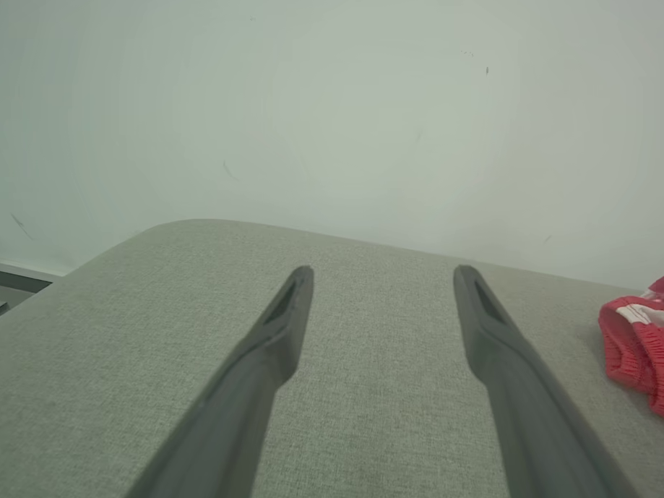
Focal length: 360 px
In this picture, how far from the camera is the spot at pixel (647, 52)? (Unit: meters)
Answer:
Approximately 0.438 m.
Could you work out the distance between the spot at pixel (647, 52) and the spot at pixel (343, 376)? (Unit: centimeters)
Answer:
I get 61.5 cm.
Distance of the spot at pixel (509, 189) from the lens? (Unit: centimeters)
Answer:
Its depth is about 55.6 cm.
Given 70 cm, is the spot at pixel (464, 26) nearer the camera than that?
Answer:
Yes
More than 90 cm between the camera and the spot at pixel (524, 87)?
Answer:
No
